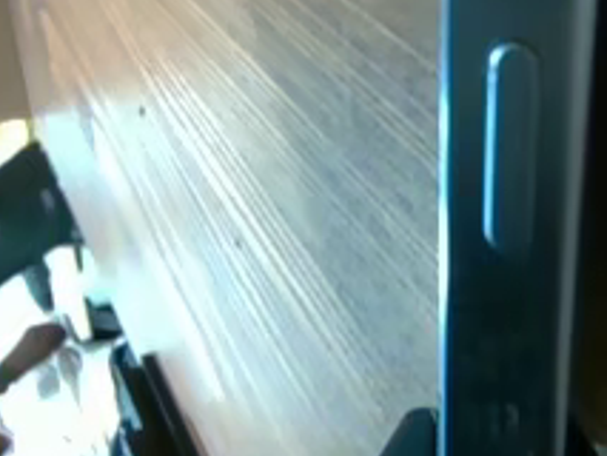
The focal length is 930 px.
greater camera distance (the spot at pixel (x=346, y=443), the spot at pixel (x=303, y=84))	the spot at pixel (x=346, y=443)
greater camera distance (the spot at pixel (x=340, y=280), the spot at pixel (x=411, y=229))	the spot at pixel (x=340, y=280)
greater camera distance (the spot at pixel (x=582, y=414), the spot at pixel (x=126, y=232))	the spot at pixel (x=126, y=232)
